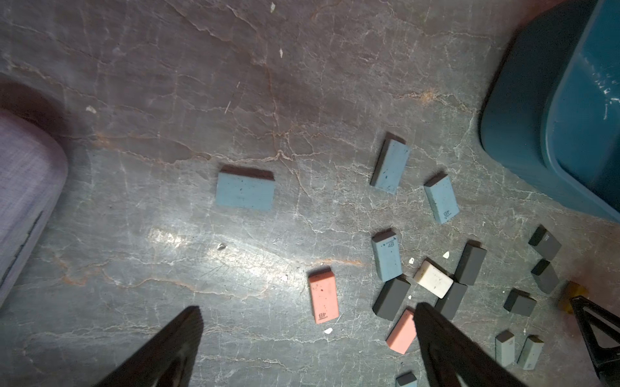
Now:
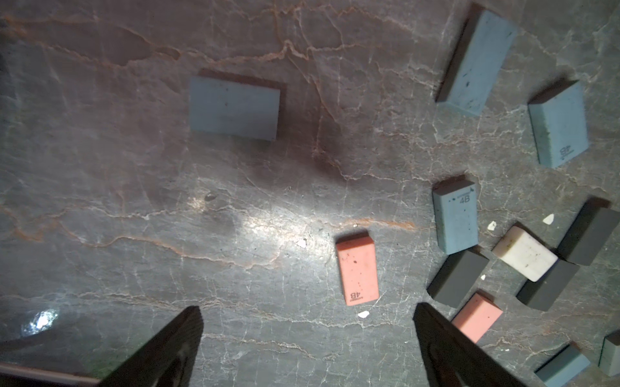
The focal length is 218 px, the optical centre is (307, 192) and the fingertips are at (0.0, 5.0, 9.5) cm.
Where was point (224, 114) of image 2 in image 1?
[239, 195]
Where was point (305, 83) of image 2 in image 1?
[290, 173]
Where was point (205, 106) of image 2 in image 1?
[227, 190]
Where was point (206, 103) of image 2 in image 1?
[228, 189]
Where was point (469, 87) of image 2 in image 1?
[387, 178]
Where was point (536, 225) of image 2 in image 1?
[439, 259]
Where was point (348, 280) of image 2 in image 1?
[317, 304]
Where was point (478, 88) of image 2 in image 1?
[392, 179]
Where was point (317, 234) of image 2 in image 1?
[295, 271]
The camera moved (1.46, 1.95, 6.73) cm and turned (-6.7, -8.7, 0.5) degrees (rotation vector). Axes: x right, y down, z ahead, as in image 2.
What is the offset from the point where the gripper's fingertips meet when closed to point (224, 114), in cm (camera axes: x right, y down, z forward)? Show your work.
In image 1: (239, 195)
Lens distortion: small, but non-square pixels can throw off triangulation
Estimated depth ≈ 11.2 cm
Right of the camera ≈ -4.3 cm
Down from the camera ≈ -3.7 cm
Offset = (right, down, depth) - fingertips = (-4.3, -3.7, 11.2) - (0.0, 5.0, 9.5) = (-4.3, -8.7, 1.7) cm
Between the fingers? no
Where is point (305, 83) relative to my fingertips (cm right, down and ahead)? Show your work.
In image 1: (290, 173)
Lens distortion: small
Corrected for the turn = (290, 173) rotated by (6.7, 8.7, -0.5) degrees = (323, 147)
Disparity in y = 147 - 83 = 64 px
Pixels from centre = 147 - 192 = -45 px
Depth = (focal length · move down - pixels from centre · move ahead) / disparity = (218 · 1.95 - (-45) · 6.73) / 64 = (425.1 - (-302.85)) / 64 = 727.95 / 64 = 11.4 cm
Right of the camera ≈ -0.1 cm
Down from the camera ≈ -5.3 cm
Offset = (right, down, depth) - fingertips = (-0.1, -5.3, 11.4) - (0.0, 5.0, 9.5) = (-0.1, -10.3, 1.9) cm
Between the fingers? no
